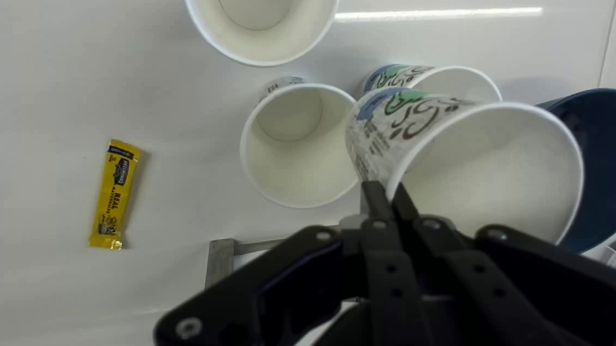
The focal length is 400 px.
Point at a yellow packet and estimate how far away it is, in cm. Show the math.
Location: (124, 154)
Endpoints: (99, 192), (128, 198)
Apparent span = √((128 - 99)² + (198 - 192)²) = 30 px
Physical span ≈ 2.6 cm
Depth = focal length · physical span / apparent span = 400 · 2.6 / 30 = 34.7 cm
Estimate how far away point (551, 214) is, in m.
0.183
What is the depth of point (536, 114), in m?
0.153
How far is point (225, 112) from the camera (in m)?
0.359
